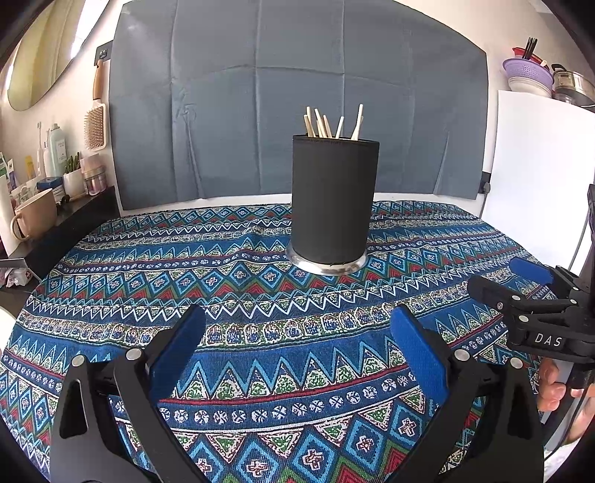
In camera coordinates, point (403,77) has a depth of 441mm.
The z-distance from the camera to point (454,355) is 62mm.
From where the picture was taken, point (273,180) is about 532mm away.
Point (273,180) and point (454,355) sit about 519mm from each other.
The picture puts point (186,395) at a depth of 133mm.
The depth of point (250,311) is 224mm.
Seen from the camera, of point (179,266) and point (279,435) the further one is point (179,266).
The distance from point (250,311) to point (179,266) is 134mm.
